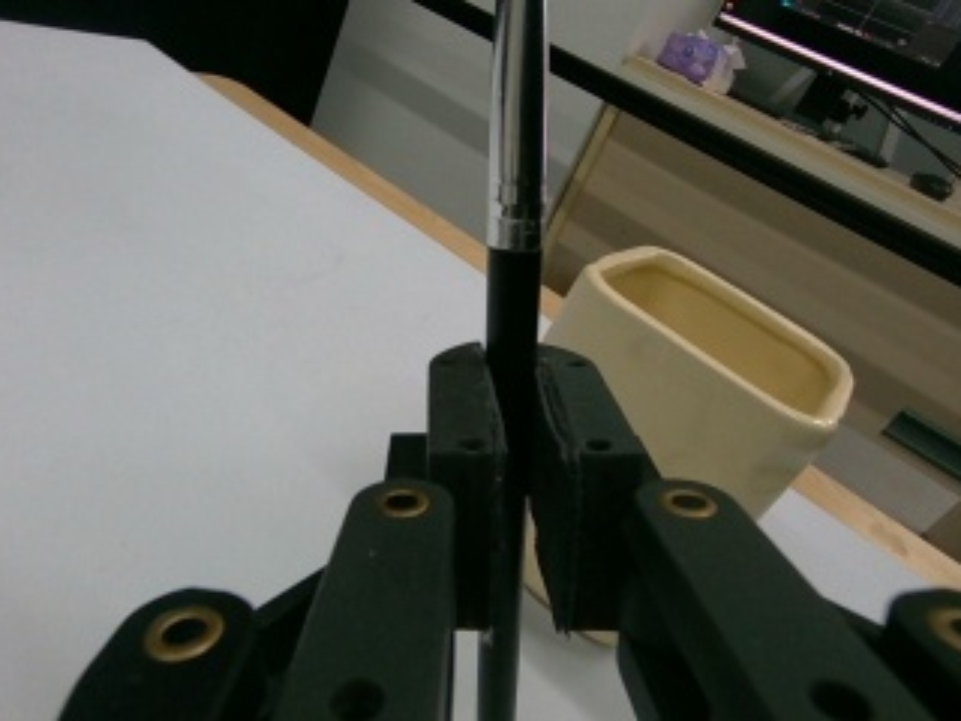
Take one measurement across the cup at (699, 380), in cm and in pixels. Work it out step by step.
Physical span ≈ 7.7 cm
Endpoints: (567, 298), (814, 452)
Apparent span = √((814 - 567)² + (452 - 298)²) = 291 px
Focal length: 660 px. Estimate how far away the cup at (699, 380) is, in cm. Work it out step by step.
Depth = focal length × physical span / apparent span = 660 × 7.7 / 291 = 17.5 cm
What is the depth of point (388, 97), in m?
1.676
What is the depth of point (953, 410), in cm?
116.9
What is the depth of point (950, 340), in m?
1.144
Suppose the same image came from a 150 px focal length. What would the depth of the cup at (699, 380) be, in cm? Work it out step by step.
Depth = focal length × physical span / apparent span = 150 × 7.7 / 291 = 4.0 cm
